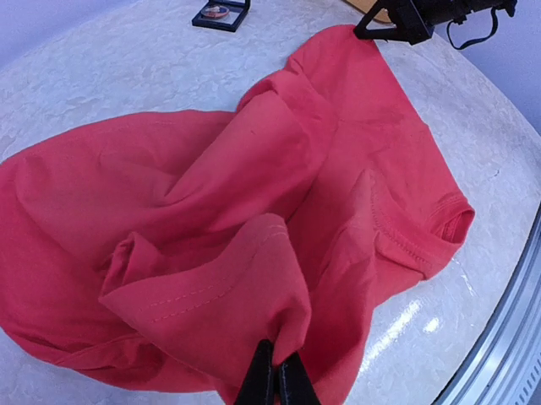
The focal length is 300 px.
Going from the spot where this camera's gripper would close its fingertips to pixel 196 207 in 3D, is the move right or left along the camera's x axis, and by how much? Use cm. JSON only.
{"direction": "left", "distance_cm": 5.8}

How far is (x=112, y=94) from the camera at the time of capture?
12.15 inches

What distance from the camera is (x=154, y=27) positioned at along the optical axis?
0.374 meters

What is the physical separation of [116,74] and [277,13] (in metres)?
0.278

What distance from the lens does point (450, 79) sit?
424 millimetres

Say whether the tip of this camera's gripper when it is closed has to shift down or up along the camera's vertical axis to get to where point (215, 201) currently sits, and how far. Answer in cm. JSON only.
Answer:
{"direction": "up", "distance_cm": 5.2}

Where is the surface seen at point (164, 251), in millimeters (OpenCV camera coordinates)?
(-86, 39, 227)

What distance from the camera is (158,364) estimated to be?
0.625 feet

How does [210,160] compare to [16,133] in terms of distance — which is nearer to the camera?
[210,160]

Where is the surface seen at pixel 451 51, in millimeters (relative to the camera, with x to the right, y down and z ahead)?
(368, -309, 478)

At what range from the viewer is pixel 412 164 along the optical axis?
303 mm

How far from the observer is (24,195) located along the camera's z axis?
8.56 inches

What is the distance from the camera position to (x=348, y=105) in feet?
1.066

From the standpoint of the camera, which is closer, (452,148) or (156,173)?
(156,173)

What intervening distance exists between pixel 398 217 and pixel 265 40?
304 millimetres

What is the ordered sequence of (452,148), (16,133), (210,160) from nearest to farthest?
1. (210,160)
2. (16,133)
3. (452,148)

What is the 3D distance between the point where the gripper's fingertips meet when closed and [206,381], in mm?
136

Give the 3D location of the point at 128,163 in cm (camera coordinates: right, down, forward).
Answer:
(-13.4, -3.7, 25.9)

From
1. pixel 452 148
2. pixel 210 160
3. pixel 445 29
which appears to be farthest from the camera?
pixel 445 29

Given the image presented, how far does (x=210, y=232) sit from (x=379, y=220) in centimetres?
14.7

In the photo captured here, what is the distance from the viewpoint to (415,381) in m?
0.216

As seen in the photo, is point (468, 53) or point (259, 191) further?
point (468, 53)

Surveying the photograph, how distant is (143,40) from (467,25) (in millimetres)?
650

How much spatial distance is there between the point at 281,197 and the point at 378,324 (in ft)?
0.465

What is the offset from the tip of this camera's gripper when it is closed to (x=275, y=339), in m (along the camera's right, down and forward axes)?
(0.000, -0.006, -0.003)

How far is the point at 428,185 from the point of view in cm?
29.5

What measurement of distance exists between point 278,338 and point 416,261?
0.694 feet
